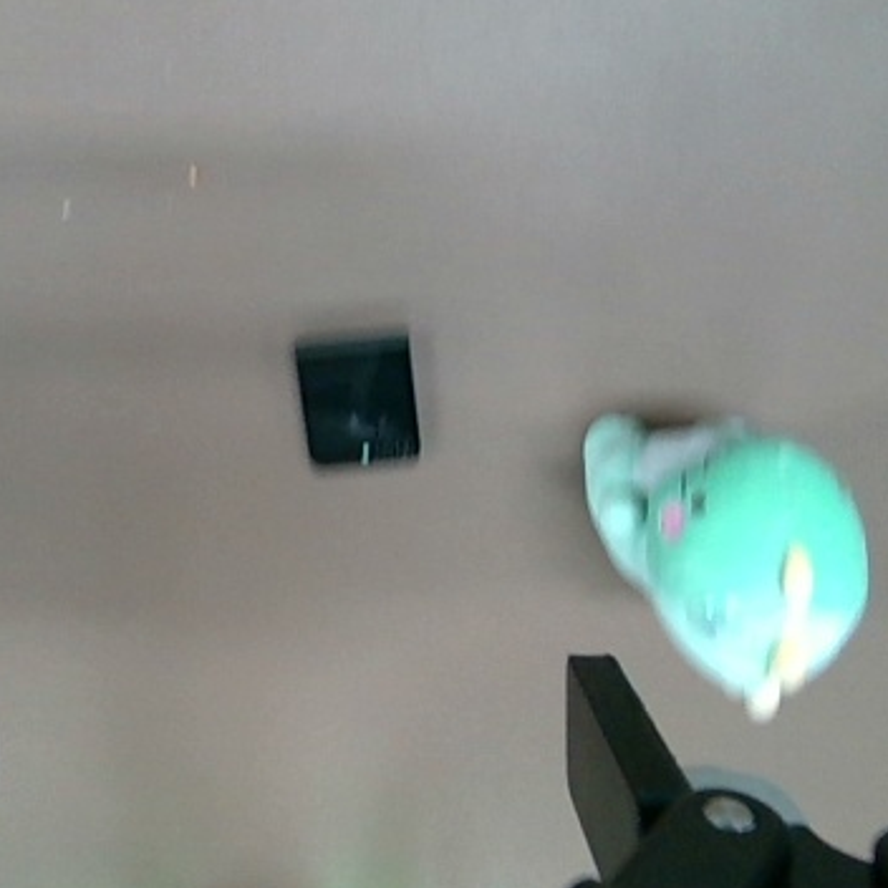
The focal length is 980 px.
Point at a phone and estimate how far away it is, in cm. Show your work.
Position in the image: (359, 399)
Edges: (351, 337), (364, 465)
Size in pixels = sqrt((364 - 351)^2 + (465 - 337)^2) = 129 px
Real size: about 8.3 cm
Depth = focal length * real size / size in pixels = 980 * 8.3 / 129 = 63.1 cm
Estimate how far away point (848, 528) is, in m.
0.45
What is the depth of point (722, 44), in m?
0.55
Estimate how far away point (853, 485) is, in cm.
61.5
